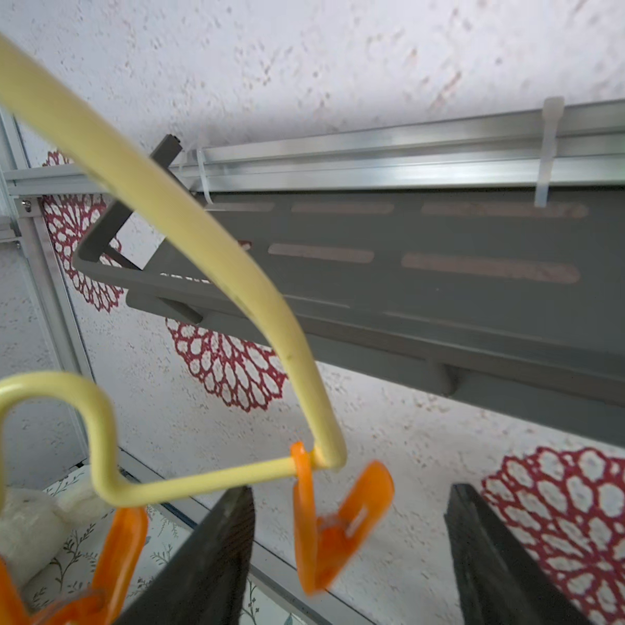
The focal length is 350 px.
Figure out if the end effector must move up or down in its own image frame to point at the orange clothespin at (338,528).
Down.
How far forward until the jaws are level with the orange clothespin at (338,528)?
0.017 m.
